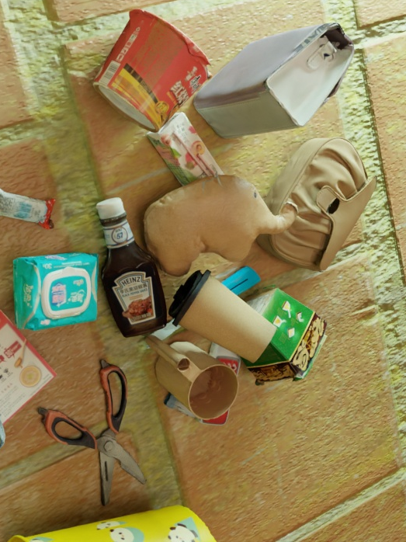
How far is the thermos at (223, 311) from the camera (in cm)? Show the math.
Edge pixels: (180, 287), (262, 354)
Physical size across the view ≈ 14.8 cm
Size in pixels = √((262 - 180)² + (354 - 287)²) = 106 px
Focal length ≈ 710 px
Distance from the camera = focal length · physical size / size in pixels = 710 · 14.8 / 106 = 99.1 cm
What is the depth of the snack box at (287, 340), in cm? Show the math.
Edge pixels: (276, 287), (276, 380)
Physical size across the view ≈ 14.1 cm
Size in pixels = 380 - 287 = 93 px
Distance from the camera = focal length · physical size / size in pixels = 710 · 14.1 / 93 = 107.6 cm
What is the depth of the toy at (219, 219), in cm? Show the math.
Edge pixels: (145, 244), (296, 206)
Physical size across the view ≈ 22.0 cm
Size in pixels = √((296 - 145)² + (244 - 206)²) = 156 px
Distance from the camera = focal length · physical size / size in pixels = 710 · 22.0 / 156 = 100.1 cm
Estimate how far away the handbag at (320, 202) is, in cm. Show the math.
Edge pixels: (349, 142), (279, 259)
Physical size across the view ≈ 21.0 cm
Size in pixels = √((349 - 279)² + (259 - 142)²) = 136 px
Distance from the camera = focal length · physical size / size in pixels = 710 · 21.0 / 136 = 109.6 cm
